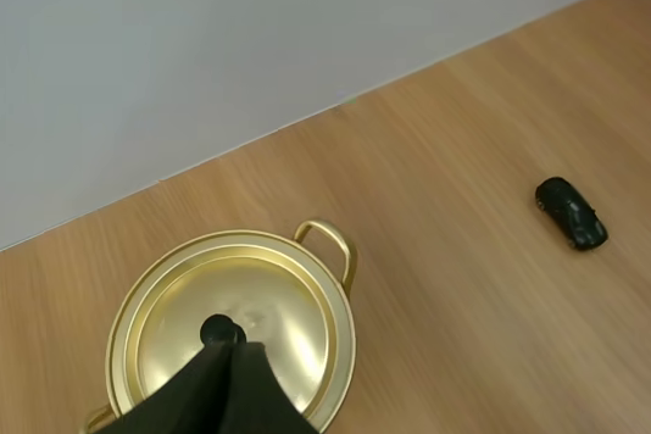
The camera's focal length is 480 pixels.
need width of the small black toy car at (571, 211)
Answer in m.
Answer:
It measures about 0.029 m.
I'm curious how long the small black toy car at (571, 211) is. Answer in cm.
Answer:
6.7 cm, roughly.
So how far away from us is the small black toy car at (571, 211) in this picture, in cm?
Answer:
38.2 cm.
